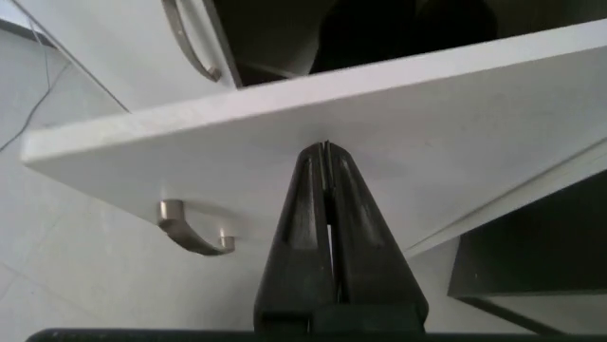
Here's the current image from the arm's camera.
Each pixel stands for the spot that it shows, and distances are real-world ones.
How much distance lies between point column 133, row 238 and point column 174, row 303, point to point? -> Approx. 25.8 centimeters.
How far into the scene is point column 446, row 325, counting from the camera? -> Approx. 80.2 centimeters.
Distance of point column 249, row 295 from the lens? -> Approx. 86.6 centimeters.
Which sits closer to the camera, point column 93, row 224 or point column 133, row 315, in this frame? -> Point column 133, row 315.
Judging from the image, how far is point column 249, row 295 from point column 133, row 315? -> Approx. 34.8 centimeters.
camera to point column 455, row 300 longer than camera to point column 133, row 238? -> No.
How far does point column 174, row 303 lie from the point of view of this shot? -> Approx. 88.5 centimeters.
